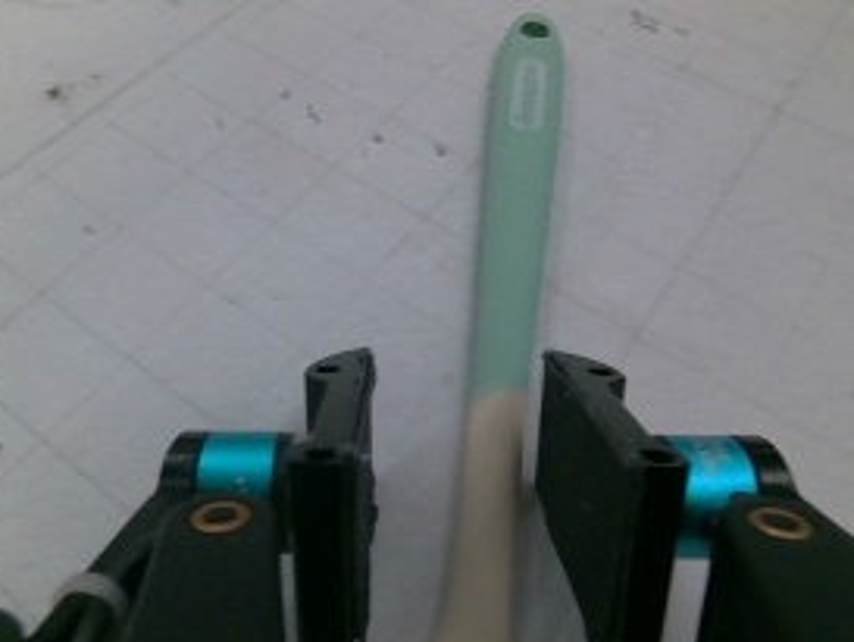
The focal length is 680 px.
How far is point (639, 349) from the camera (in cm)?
12.6
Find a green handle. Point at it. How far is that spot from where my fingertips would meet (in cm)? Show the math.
Where the fingertips would meet: pixel (449, 420), depth ≈ 11.4 cm
Green handle: pixel (527, 73), depth ≈ 15.4 cm
Forward = object depth − fingertip depth = 15.4 − 11.4 = 4.0 cm
Right of the fingertips ≈ 2.1 cm
Down from the fingertips ≈ -7.6 cm
Straight-line distance = √(forward² + right² + down²) = √(4.0² + 2.1² + (-7.6)²) = 8.8 cm
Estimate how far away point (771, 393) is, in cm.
12.2
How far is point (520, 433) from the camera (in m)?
0.12
